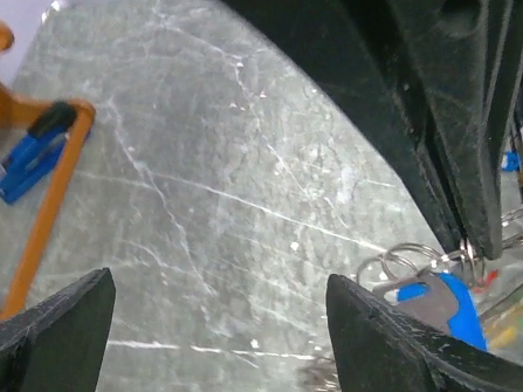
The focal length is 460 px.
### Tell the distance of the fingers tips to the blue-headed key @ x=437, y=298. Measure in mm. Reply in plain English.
Close to 67 mm.

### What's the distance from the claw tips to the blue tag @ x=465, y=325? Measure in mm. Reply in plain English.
The gap is 75 mm.

